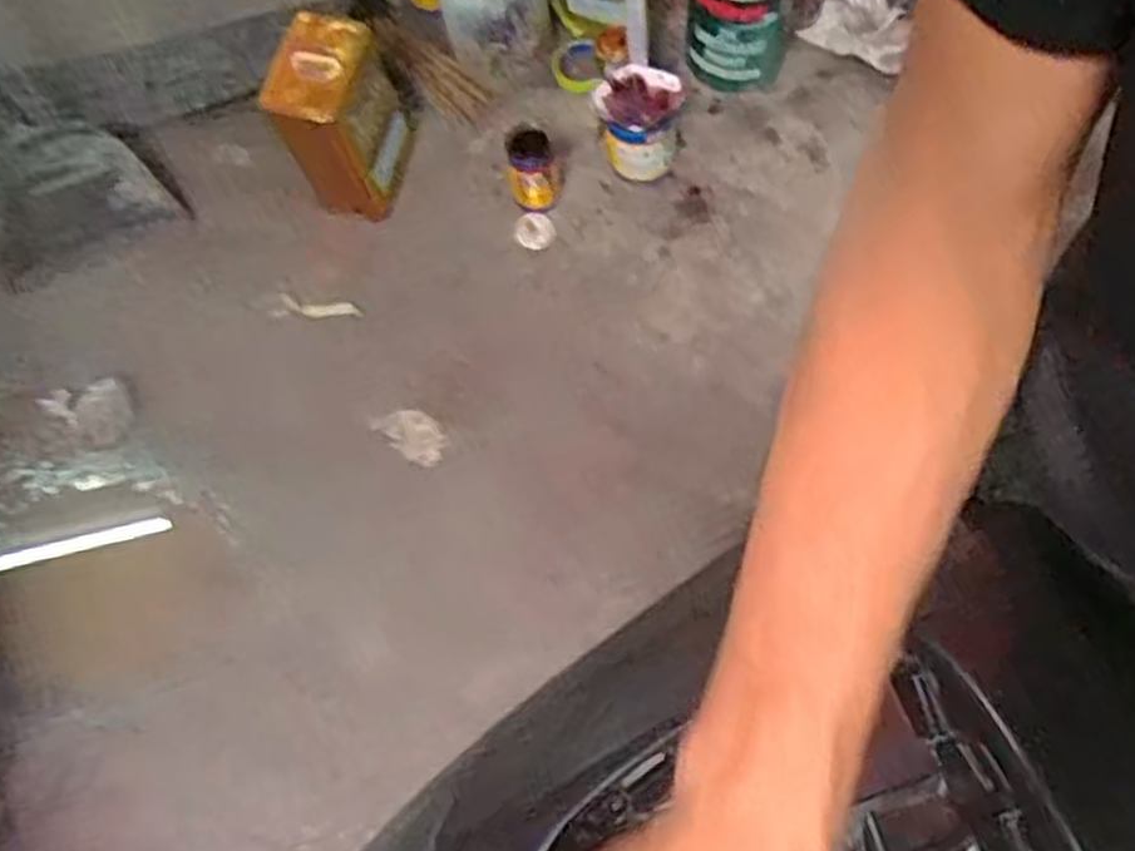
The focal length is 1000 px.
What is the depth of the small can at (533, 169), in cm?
153.7
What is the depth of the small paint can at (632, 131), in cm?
155.3
